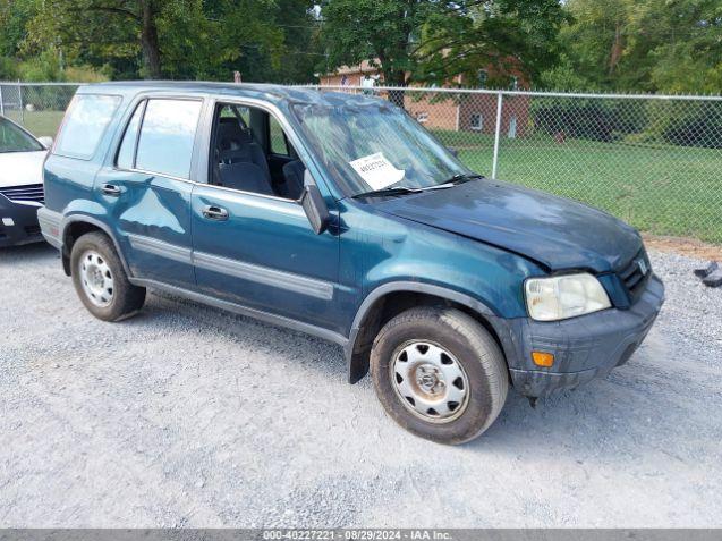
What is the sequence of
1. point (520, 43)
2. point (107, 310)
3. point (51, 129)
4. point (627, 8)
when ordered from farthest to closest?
1. point (627, 8)
2. point (520, 43)
3. point (51, 129)
4. point (107, 310)

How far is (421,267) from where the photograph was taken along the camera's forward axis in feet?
10.6

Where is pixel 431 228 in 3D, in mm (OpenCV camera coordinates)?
(370, -221, 3267)

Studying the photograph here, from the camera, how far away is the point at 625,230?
3.75 meters

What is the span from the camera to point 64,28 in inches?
738

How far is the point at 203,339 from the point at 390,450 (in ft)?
6.57

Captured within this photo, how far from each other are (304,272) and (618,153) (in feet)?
60.7

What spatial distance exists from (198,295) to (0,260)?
13.0ft

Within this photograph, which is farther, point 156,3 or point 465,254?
point 156,3

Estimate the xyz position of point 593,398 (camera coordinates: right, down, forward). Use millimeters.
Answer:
(1472, 811, 3933)

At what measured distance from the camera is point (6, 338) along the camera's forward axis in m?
4.72

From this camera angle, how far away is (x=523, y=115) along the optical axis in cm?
2633

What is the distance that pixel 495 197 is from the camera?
390 cm

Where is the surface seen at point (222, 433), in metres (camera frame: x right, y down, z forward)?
(-0.77, 0.91, 3.47)

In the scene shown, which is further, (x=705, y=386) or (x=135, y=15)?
(x=135, y=15)

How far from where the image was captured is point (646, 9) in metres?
36.2

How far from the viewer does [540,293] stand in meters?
3.03

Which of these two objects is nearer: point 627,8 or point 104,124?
point 104,124

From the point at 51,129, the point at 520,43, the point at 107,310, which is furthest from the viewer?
the point at 520,43

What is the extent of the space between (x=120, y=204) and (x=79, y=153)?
2.32 ft

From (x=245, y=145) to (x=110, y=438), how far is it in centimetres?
235

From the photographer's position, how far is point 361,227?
3414 millimetres

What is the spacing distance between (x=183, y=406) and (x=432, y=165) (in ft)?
7.41
